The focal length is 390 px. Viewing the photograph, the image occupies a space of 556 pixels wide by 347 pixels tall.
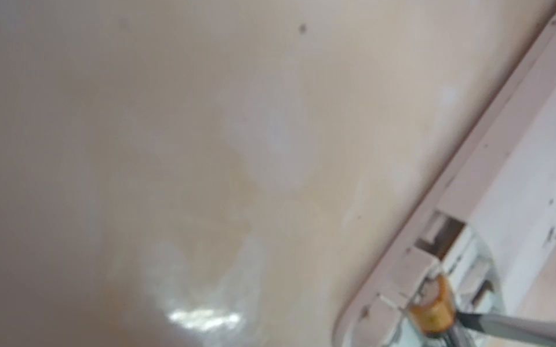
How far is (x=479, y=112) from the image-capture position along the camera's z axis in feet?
0.292

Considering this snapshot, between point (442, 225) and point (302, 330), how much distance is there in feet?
0.113

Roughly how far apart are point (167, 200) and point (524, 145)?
72 mm

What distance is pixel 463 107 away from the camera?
3.31 inches

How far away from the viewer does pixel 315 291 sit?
0.231ft

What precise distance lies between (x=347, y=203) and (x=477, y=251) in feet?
0.110

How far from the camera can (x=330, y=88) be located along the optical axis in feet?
0.201

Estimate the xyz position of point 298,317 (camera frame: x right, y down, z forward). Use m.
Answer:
(0.004, 0.025, 0.069)

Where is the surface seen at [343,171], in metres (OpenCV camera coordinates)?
(0.012, 0.000, 0.067)

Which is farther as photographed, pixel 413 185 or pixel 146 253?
pixel 413 185

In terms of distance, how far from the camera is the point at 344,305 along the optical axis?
0.252 feet

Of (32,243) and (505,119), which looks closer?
(32,243)

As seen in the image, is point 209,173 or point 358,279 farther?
point 358,279

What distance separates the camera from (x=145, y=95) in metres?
0.047

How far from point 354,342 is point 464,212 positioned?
0.033 m

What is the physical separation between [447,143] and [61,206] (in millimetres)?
72

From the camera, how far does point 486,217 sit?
7.5 cm

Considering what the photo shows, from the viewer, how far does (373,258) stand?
78 millimetres

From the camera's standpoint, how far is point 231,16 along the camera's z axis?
50mm

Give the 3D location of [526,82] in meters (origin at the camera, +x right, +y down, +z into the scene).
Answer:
(0.058, -0.020, 0.085)
